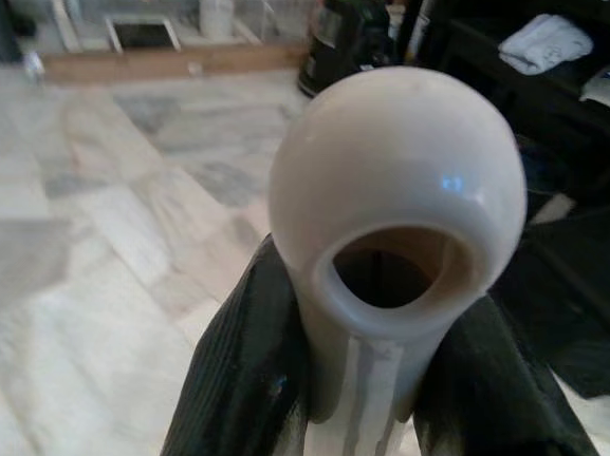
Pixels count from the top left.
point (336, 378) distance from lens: 0.067 metres
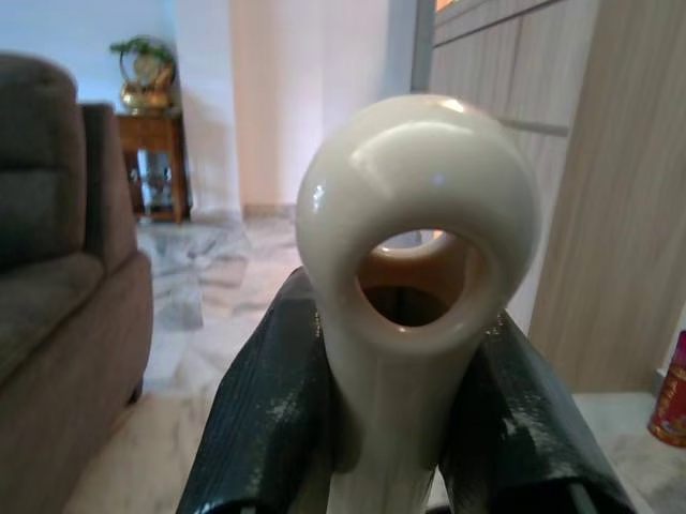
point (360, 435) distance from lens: 0.068 metres
